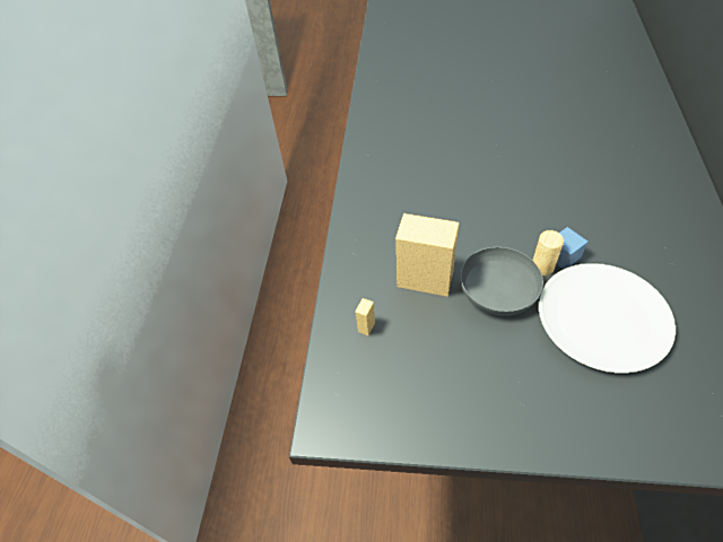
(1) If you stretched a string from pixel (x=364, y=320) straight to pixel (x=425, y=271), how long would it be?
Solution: roughly 10.9 cm
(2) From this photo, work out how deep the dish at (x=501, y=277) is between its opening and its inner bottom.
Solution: roughly 2.1 cm
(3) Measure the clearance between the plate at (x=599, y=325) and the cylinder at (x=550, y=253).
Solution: roughly 1.1 cm
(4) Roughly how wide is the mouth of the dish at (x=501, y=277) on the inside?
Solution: roughly 11.0 cm
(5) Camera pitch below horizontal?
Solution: roughly 52 degrees
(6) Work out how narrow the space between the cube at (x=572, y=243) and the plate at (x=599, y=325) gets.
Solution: roughly 0.7 cm
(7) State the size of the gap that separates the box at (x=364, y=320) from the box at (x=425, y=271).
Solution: roughly 6.9 cm
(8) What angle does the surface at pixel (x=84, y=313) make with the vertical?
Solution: roughly 0 degrees
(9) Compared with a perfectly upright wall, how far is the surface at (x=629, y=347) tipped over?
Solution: roughly 90 degrees
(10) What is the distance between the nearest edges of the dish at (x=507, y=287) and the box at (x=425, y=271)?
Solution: roughly 1.2 cm
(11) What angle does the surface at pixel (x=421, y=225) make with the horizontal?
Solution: roughly 0 degrees
